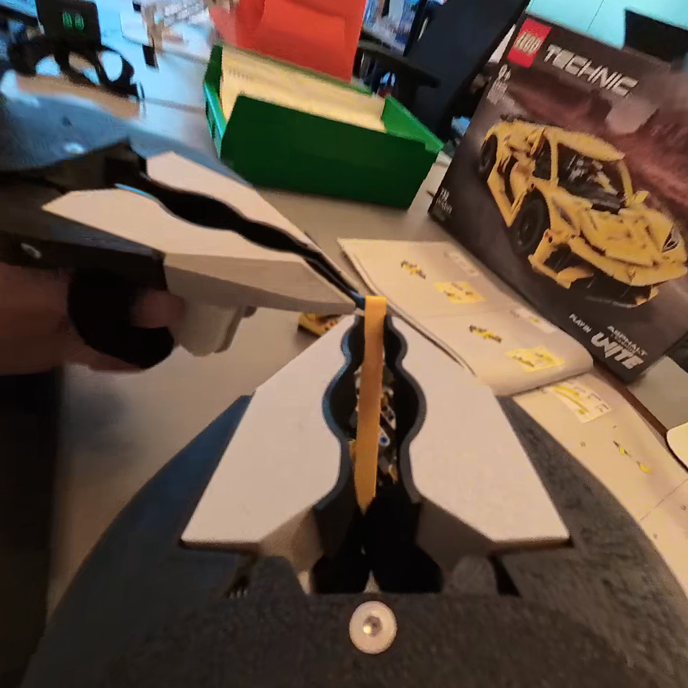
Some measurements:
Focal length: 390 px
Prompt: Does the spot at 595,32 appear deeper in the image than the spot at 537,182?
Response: Yes

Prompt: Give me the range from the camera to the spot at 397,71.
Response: It's roughly 103.0 cm from the lens.

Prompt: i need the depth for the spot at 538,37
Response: 45.3 cm.

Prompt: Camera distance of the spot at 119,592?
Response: I'd say 5.9 cm.

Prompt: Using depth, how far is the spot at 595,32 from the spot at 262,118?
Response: Roughly 505.3 cm.

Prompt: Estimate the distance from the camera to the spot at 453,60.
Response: The camera is 120.3 cm from the spot at 453,60.

